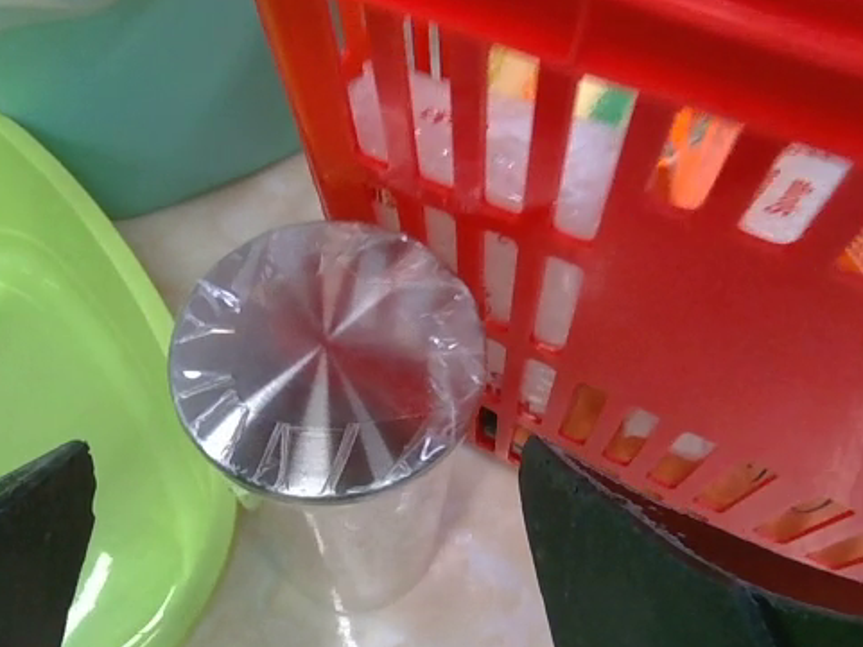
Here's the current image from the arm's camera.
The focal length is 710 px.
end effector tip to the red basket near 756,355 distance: 92 millimetres
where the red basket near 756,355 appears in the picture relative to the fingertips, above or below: above
